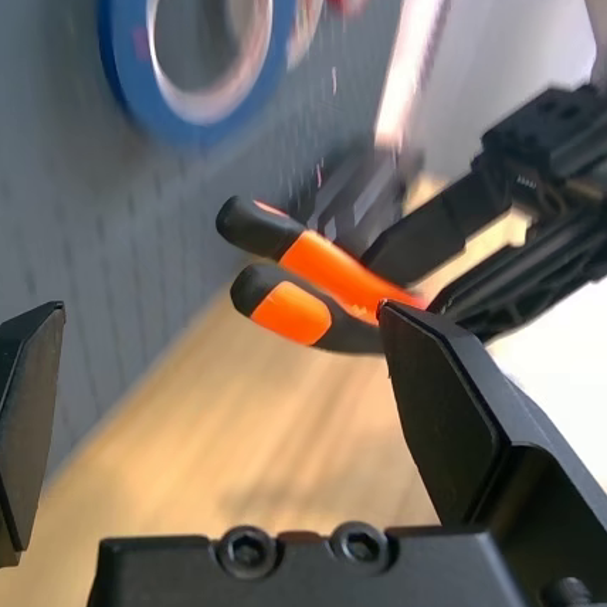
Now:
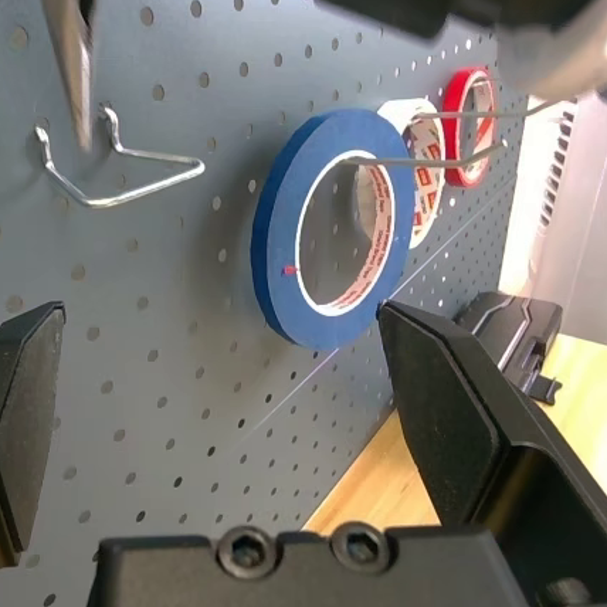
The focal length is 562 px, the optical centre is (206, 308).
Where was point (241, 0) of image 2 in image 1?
out of view
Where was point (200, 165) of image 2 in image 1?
out of view
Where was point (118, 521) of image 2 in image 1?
out of view
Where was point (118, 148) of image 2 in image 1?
out of view
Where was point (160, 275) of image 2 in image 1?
out of view
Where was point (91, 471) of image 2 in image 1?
out of view
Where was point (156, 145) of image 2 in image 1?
out of view
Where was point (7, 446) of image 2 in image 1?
on the gripper
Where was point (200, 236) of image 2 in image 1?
out of view
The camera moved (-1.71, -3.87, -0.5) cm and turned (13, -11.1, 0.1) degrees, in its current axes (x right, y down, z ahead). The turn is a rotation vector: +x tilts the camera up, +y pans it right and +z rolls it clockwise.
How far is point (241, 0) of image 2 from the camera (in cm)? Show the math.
Same point in image 1: out of view, so can't triangulate
Estimated depth ~ 23.9 cm
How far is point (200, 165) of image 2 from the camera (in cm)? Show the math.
Same point in image 1: out of view, so can't triangulate
Estimated depth ~ 24.3 cm
